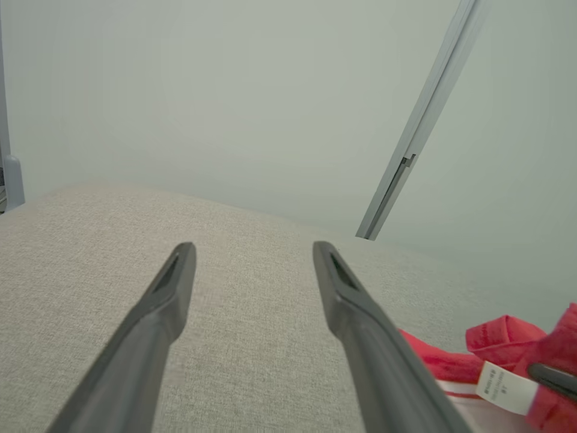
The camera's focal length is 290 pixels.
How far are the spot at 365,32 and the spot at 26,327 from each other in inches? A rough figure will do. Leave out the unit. 30
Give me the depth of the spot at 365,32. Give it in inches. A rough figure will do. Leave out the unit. 26
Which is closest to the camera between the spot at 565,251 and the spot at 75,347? spot at 75,347
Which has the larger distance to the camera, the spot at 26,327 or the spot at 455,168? spot at 455,168
